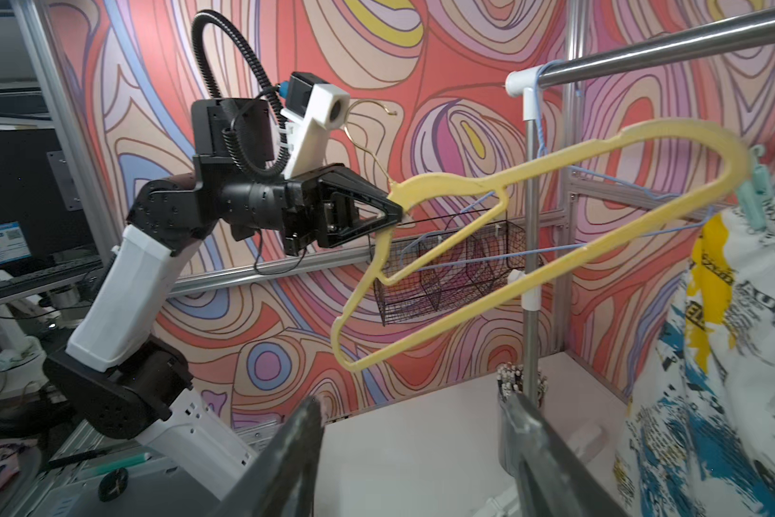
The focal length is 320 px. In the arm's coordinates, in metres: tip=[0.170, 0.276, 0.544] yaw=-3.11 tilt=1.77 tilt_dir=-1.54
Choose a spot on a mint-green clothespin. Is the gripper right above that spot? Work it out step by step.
Mint-green clothespin: pixel (755, 190)
Spot straight below the gripper: below the picture
Gap right in the picture ≈ 0.316 m
Gap up in the picture ≈ 0.220 m
Picture right, in the arm's axes = (cos(yaw), sin(yaw)) = (cos(-3.11), sin(-3.11)) = (-1.000, -0.032)
Picture up, in the arm's axes = (-sin(yaw), cos(yaw)) = (0.032, -1.000)
Move = gap right × picture right + gap up × picture up = 0.316 × (-1.000, -0.032) + 0.220 × (0.032, -1.000) = (-0.309, -0.230) m
New position = tip + move = (0.170, 0.276) + (-0.309, -0.230) = (-0.139, 0.046) m
Distance to move = √((-0.309)² + (-0.230)²) = 0.385 m
Lined up (within 0.02 m)? 0.385 ≥ 0.02, so no
